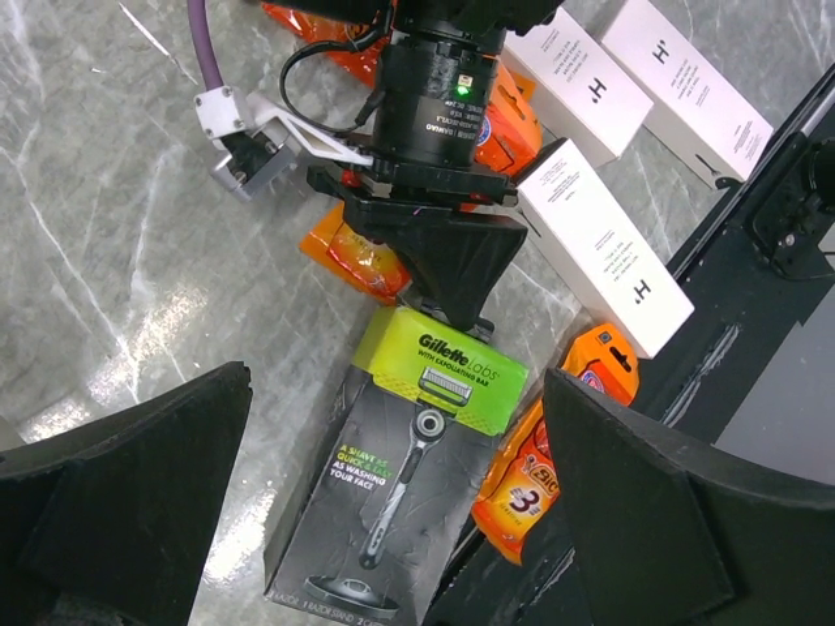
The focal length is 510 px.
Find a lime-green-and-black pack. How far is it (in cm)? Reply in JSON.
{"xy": [360, 547], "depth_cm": 29.7}
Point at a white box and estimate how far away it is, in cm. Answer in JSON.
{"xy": [587, 101], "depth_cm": 36.5}
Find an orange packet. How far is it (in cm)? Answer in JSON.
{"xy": [519, 488], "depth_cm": 34.9}
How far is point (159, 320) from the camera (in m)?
0.31
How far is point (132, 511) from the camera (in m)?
0.09
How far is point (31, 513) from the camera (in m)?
0.07
